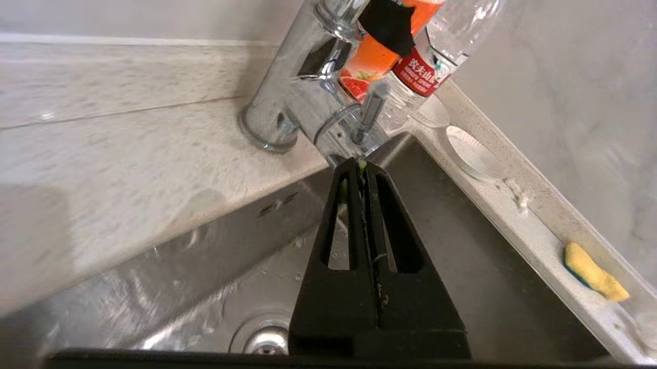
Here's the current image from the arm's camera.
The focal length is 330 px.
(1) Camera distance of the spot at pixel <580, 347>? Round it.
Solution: It's about 0.42 m away.
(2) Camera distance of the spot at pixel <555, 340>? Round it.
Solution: It's about 0.45 m away.
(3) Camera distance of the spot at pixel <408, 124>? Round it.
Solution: It's about 0.43 m away.
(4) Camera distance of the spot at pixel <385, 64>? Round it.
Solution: It's about 0.27 m away.
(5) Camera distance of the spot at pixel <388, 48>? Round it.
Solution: It's about 0.25 m away.
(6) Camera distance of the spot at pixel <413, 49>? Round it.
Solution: It's about 0.30 m away.
